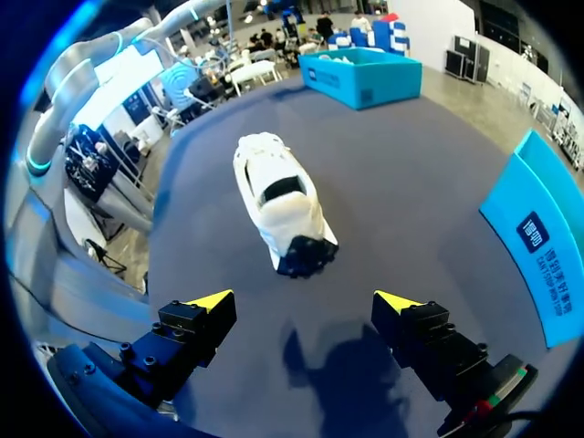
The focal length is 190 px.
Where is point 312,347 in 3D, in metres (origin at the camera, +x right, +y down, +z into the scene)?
(0.010, 0.151, 0.202)

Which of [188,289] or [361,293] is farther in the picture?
[188,289]

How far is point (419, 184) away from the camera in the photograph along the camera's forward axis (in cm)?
29.5

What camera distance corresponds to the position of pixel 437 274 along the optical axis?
21.4 cm

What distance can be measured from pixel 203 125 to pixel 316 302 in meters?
0.803

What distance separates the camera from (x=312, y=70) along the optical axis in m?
0.522

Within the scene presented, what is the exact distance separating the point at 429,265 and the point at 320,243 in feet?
0.523

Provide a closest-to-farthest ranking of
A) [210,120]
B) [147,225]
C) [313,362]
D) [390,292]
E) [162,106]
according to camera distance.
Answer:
[313,362] < [390,292] < [210,120] < [147,225] < [162,106]

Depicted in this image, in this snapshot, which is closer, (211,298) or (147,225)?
(211,298)

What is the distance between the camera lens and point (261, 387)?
0.584 feet

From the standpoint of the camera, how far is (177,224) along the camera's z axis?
364mm

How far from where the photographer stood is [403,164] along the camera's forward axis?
0.326 metres

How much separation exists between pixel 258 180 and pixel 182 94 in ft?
10.648

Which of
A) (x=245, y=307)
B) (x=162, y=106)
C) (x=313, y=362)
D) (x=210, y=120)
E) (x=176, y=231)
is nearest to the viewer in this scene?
(x=313, y=362)

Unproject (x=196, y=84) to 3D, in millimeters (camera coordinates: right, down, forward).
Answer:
(-1510, -1958, 1829)

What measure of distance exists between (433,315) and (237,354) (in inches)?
9.76

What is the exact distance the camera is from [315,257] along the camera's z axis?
0.753 feet

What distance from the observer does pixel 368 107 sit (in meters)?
0.465

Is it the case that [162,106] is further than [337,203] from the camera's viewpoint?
Yes

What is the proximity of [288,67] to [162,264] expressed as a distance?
524.5 centimetres

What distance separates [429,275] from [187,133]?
3.093ft

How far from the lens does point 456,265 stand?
0.692ft

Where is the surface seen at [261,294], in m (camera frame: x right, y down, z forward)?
(-0.060, 0.098, 0.251)
